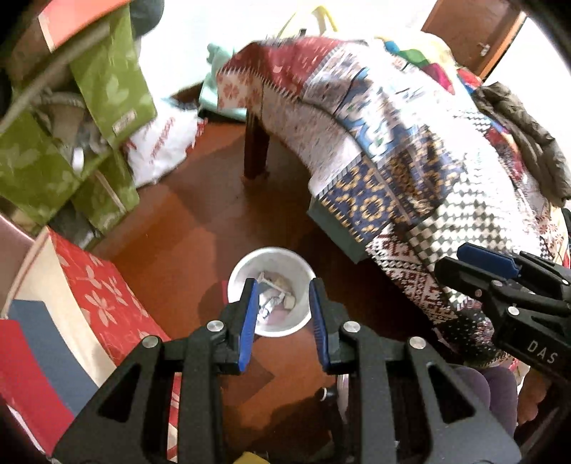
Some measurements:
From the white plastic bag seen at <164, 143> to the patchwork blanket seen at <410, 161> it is 27.2 inches.
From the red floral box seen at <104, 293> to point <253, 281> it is 17.6 inches.
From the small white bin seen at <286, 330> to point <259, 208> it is 16.1 inches.
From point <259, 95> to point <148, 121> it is 9.8 inches.
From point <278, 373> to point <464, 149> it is 28.5 inches.
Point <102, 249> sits 21.5 inches from the camera.
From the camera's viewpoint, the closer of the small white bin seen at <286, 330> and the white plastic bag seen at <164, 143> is the small white bin.
